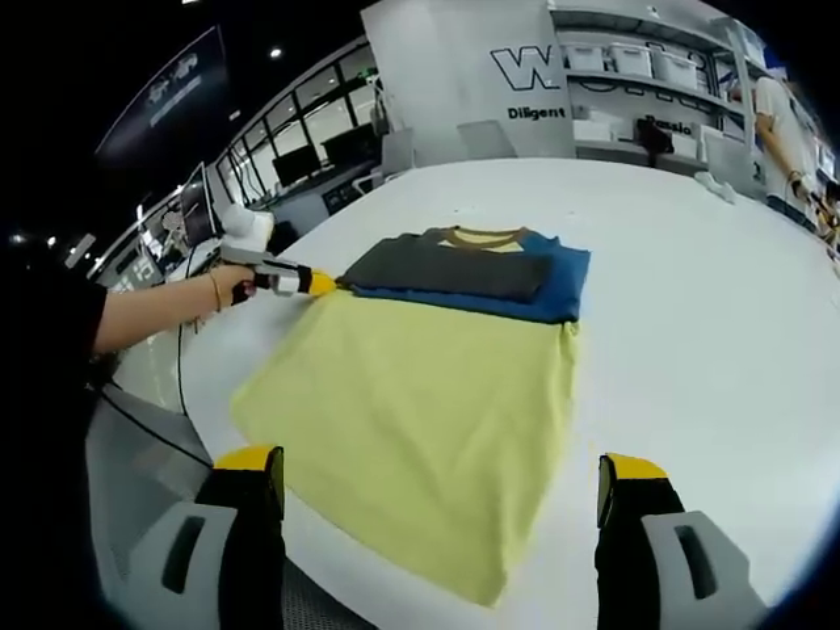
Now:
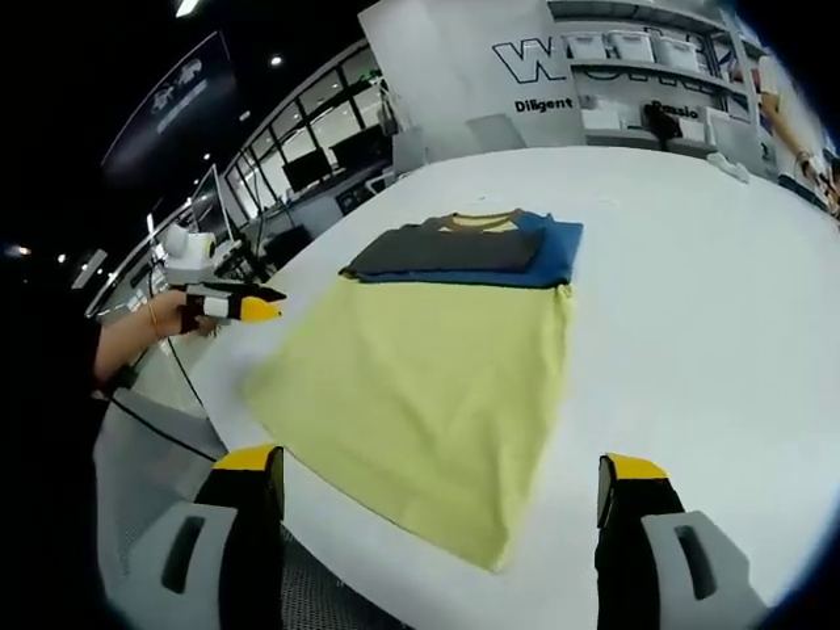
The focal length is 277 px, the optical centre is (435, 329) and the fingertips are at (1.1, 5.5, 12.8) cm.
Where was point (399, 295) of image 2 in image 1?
[396, 315]
